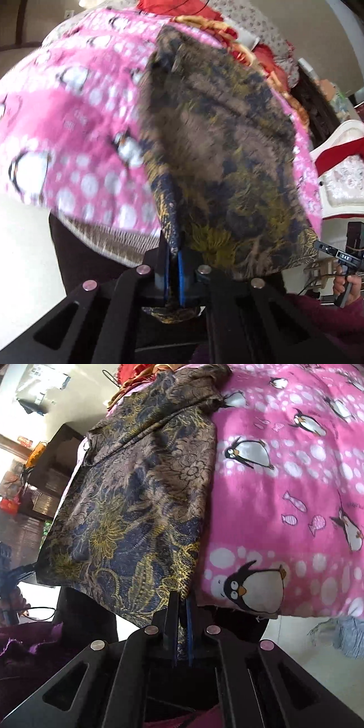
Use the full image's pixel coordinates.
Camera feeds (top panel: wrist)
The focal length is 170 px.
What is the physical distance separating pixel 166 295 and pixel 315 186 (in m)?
0.762

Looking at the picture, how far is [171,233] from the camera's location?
101mm

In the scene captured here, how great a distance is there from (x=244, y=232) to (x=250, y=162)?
12.6 centimetres

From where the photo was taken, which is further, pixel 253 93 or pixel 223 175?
pixel 253 93

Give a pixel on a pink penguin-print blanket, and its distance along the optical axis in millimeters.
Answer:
(59, 111), 137 millimeters

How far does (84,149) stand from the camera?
149 millimetres

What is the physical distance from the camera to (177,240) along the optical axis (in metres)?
0.098

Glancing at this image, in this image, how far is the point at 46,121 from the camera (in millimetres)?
124

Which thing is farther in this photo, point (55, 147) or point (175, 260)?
point (55, 147)

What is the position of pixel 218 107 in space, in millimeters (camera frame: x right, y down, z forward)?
(72, -143, 302)

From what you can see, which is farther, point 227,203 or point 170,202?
point 227,203

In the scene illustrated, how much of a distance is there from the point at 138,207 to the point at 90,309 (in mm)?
125

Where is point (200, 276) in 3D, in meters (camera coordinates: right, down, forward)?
(0.009, 0.044, 0.072)

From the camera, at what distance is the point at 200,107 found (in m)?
0.272

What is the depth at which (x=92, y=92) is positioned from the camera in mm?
173

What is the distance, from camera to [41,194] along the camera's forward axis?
0.107 metres

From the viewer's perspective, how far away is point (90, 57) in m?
0.186

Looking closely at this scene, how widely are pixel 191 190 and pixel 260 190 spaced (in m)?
0.144
